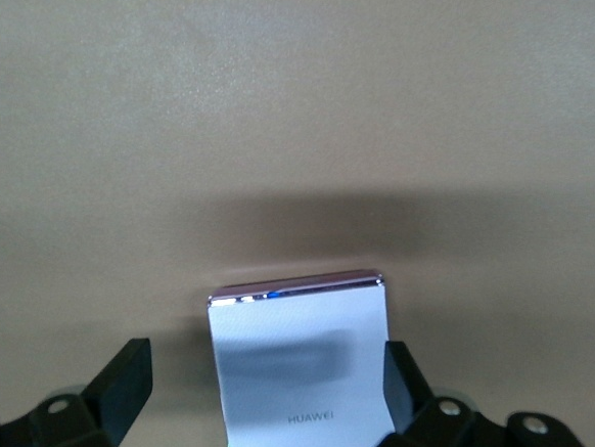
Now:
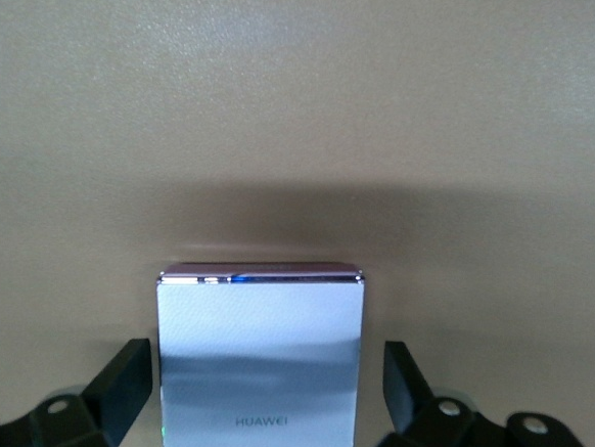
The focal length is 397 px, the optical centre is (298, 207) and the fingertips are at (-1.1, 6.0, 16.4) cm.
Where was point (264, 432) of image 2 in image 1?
[314, 426]
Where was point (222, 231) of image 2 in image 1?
[254, 249]
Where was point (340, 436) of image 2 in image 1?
[382, 424]
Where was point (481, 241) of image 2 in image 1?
[490, 237]
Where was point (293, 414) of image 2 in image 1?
[338, 409]
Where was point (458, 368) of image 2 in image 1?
[477, 357]
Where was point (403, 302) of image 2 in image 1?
[423, 298]
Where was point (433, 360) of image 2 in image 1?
[456, 349]
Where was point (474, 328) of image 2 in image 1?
[491, 317]
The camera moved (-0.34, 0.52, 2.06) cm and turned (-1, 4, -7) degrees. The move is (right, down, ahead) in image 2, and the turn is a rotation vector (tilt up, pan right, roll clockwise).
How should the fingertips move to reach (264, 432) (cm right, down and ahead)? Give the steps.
Match in image 1: (314, 426)
Lens distortion: small
Corrected for the turn = (314, 426) rotated by (1, -4, 7) degrees = (260, 416)
Shift in y = 416 - 432 = -16 px
Pixels from centre = 416 - 207 = 209 px
Depth = (focal length * move down - pixels from centre * move ahead) / shift = (397 * 0.52 - 209 * 2.06) / (-16) = (206.44 - 430.54) / (-16) = -224.1 / (-16) = 14.0 cm
Right of the camera = (x - centre x) * depth / focal length = (264 - 298) * 14.0 / 397 = -1.2 cm
Down from the camera = (y - centre y) * depth / focal length = (432 - 207) * 14.0 / 397 = 7.9 cm
Offset = (right, down, depth) - fingertips = (-1.2, 7.9, 14.0) - (-1.1, 6.0, 16.4) = (-0.1, 1.9, -2.4) cm
Would closing now pinch that exact spot? no
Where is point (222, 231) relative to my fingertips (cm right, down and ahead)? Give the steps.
Match in image 1: (254, 249)
Lens distortion: small
Corrected for the turn = (254, 249) rotated by (1, -4, 7) degrees = (221, 235)
Shift in y = 235 - 231 = 4 px, too small to triangulate
Estimated depth ~ 15.0 cm
Right of the camera = (x - centre x) * depth / focal length = (222 - 298) * 15.0 / 397 = -2.9 cm
Down from the camera = (y - centre y) * depth / focal length = (231 - 207) * 15.0 / 397 = 0.9 cm
Offset = (right, down, depth) - fingertips = (-2.9, 0.9, 15.0) - (-1.1, 6.0, 16.4) = (-1.8, -5.1, -1.4) cm
Would closing now pinch that exact spot? no
